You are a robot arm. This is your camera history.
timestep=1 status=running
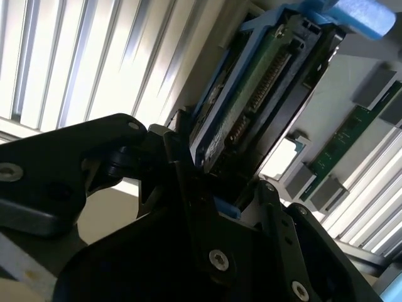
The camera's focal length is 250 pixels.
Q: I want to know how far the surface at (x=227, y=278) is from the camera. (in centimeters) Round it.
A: 6 centimetres
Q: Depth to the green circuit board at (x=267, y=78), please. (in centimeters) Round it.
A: 9 centimetres
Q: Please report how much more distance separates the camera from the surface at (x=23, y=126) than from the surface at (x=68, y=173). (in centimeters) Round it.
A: 17 centimetres
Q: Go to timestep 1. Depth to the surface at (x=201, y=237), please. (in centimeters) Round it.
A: 7 centimetres
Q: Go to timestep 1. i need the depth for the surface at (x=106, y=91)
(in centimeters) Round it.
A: 23 centimetres
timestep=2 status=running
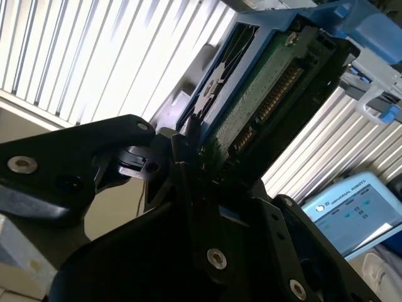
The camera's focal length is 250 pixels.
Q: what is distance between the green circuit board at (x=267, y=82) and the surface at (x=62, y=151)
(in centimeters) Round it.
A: 8 centimetres
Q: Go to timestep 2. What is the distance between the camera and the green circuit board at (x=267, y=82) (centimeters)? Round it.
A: 10 centimetres
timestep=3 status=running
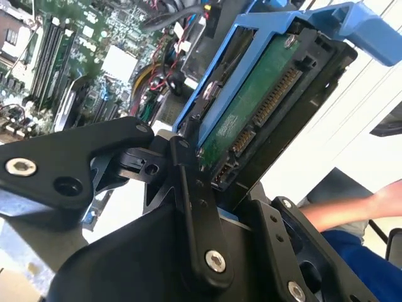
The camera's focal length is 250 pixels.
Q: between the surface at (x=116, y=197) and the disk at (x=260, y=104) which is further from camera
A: the surface at (x=116, y=197)
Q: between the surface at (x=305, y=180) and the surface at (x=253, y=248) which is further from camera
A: the surface at (x=305, y=180)
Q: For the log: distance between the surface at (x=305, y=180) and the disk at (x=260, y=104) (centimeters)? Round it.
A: 48 centimetres
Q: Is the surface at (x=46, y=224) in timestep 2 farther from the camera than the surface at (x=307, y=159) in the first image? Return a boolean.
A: false
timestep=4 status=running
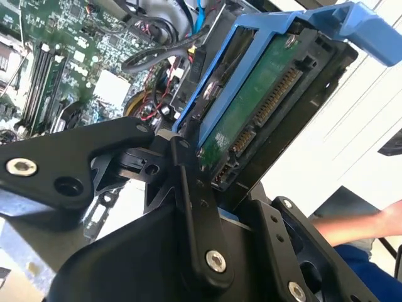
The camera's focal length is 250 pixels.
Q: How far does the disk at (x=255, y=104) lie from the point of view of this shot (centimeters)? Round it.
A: 10 centimetres
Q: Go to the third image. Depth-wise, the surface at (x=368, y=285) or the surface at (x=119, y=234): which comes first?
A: the surface at (x=119, y=234)
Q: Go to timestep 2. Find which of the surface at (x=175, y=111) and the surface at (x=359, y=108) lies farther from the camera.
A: the surface at (x=175, y=111)
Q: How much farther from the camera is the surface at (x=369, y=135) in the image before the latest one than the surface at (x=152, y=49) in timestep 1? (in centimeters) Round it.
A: 35 centimetres
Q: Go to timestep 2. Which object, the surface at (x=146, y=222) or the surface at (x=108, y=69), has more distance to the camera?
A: the surface at (x=108, y=69)
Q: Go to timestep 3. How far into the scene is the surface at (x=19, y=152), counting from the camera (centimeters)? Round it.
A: 7 centimetres
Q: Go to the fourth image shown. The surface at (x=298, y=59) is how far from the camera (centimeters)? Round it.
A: 9 centimetres
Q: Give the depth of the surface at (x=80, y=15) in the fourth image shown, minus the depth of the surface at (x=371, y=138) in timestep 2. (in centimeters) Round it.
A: -16 centimetres
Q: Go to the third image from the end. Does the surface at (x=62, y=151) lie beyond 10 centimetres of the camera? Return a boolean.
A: false
